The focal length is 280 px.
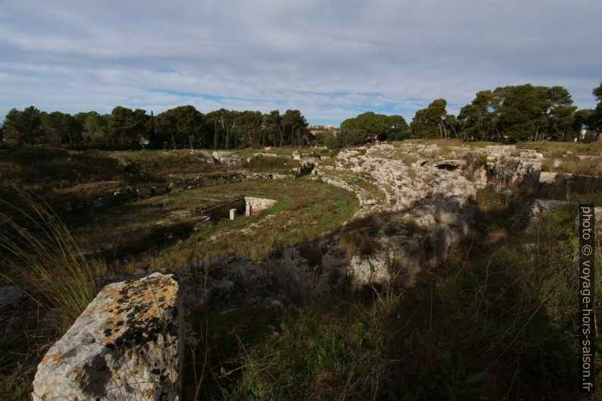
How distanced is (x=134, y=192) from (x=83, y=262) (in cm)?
2251

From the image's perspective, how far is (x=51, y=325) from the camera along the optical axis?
242 centimetres

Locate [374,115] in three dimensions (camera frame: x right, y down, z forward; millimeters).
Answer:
(18175, -21094, 68500)

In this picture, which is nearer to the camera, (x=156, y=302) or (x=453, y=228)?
(x=156, y=302)

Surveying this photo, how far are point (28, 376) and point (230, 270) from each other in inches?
123

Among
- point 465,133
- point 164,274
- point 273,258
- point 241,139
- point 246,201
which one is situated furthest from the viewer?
point 241,139

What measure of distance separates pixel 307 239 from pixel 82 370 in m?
8.55

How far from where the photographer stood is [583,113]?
122 ft

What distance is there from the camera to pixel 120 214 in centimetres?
1791

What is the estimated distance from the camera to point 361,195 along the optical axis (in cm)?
1888

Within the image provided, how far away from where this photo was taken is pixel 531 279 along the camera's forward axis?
3.16m

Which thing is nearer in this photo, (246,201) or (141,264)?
(141,264)

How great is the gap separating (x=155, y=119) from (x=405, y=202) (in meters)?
44.3

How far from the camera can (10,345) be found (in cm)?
231

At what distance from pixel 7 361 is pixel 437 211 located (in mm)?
7966

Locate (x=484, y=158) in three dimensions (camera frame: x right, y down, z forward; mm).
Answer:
(9418, -2136, 14125)

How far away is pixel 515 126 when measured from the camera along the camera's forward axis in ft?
89.2

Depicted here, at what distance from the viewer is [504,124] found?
28.4 m

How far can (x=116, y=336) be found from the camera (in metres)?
1.67

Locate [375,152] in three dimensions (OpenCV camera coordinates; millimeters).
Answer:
(8518, -5448, 31453)

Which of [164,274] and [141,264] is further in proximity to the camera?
[141,264]

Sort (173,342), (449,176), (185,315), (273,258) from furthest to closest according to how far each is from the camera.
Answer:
(449,176), (273,258), (185,315), (173,342)

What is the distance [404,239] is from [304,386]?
426cm
